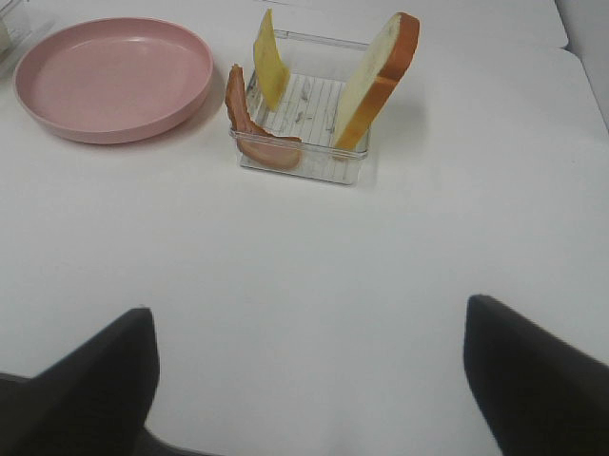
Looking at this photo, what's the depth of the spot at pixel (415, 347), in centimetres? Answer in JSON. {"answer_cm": 37.3}
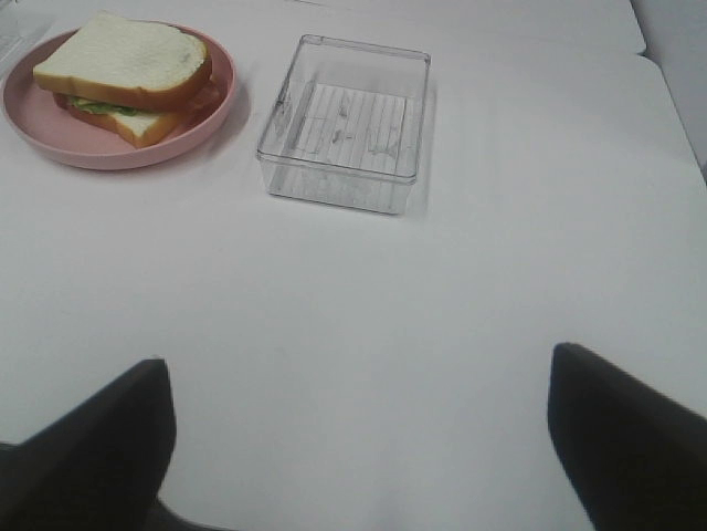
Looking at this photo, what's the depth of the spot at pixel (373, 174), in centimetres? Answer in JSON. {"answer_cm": 44.2}
